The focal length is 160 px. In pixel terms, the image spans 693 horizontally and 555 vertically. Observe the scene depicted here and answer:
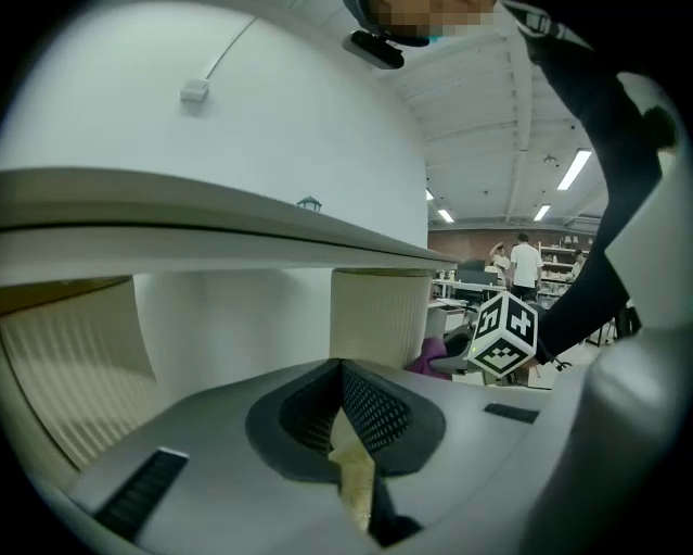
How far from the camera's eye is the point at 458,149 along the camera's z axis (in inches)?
70.88

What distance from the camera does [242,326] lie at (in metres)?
0.488

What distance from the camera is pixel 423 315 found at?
0.377 meters

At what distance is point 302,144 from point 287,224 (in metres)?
0.748

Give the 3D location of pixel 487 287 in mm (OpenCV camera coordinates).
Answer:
(2538, 171, 2423)

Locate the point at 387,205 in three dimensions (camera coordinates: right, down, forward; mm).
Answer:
(272, -473, 1014)

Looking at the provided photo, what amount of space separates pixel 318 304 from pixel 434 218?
564.6cm

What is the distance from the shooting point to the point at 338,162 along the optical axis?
706 mm

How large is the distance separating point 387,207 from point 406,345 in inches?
36.02

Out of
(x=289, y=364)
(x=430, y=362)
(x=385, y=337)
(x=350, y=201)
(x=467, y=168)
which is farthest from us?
(x=467, y=168)

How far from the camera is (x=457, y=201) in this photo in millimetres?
3593

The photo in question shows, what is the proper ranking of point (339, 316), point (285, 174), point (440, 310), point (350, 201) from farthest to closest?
point (440, 310) → point (350, 201) → point (285, 174) → point (339, 316)

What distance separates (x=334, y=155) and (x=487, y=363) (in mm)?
901

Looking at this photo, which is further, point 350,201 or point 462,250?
point 462,250

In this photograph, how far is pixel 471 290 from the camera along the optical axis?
3.209 metres

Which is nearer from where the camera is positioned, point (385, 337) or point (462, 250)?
point (385, 337)

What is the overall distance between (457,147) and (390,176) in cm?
192.3

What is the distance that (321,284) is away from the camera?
2.322 ft

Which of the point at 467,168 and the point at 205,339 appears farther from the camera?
the point at 467,168

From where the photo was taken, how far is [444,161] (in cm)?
216.6

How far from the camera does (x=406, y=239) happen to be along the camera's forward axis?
1223 mm

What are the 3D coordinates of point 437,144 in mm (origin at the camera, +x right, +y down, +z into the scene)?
(1327, -1927, 1823)

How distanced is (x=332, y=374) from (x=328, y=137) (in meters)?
0.919
